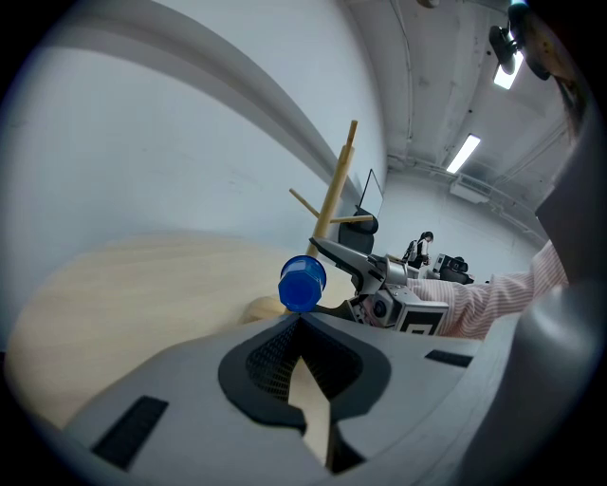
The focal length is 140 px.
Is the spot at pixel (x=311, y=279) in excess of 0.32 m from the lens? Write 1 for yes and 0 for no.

0

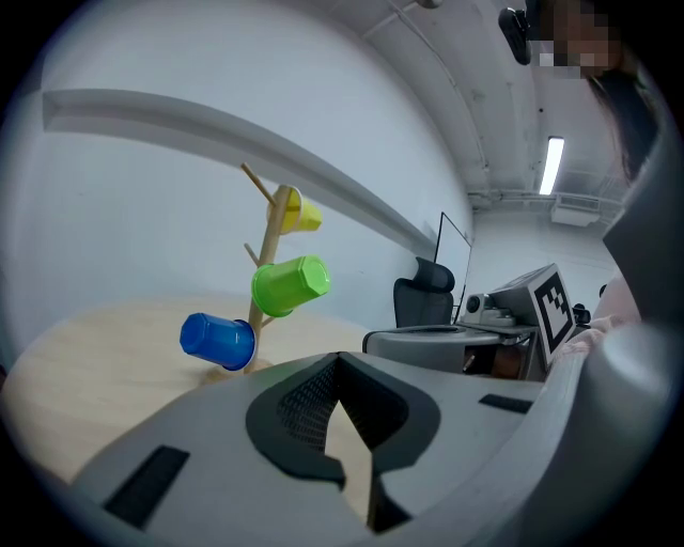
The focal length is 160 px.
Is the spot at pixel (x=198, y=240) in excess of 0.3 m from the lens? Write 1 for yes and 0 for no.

1

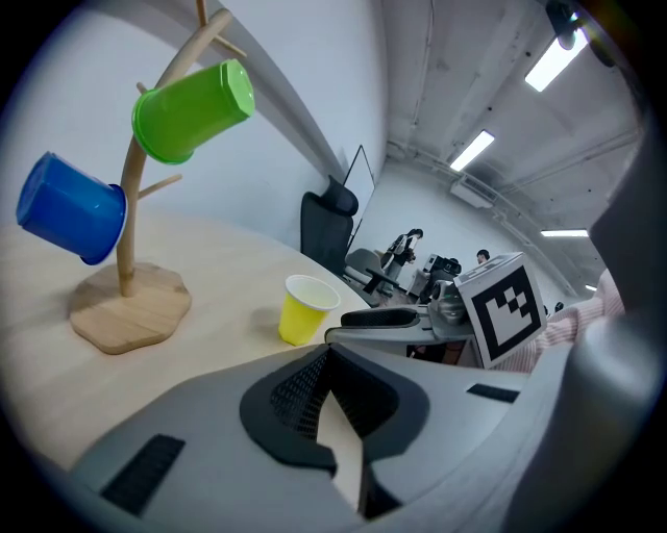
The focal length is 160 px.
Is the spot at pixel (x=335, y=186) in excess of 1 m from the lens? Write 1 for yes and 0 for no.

0

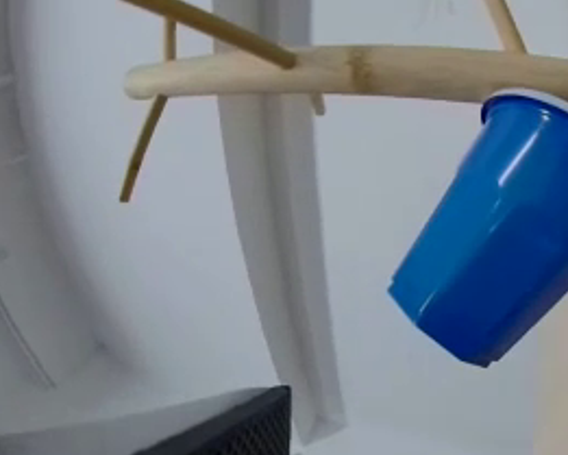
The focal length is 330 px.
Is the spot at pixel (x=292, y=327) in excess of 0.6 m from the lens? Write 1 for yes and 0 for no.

1

